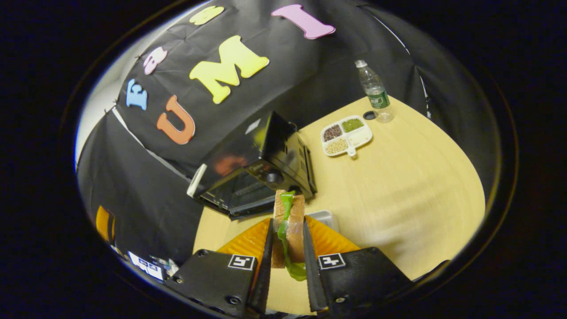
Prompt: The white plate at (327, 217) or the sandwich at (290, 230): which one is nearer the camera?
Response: The nearer one is the sandwich.

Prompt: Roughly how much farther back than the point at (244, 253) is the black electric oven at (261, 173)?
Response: Close to 0.197 metres.

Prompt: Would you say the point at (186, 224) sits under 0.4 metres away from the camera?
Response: No

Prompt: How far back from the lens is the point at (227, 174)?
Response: The camera is 0.290 metres from the point at (227, 174).

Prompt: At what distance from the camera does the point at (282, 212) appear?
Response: 0.147 metres.

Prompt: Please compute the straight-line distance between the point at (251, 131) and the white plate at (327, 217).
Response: It comes to 0.311 metres.

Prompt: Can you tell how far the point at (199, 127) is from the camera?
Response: The depth is 0.692 metres.

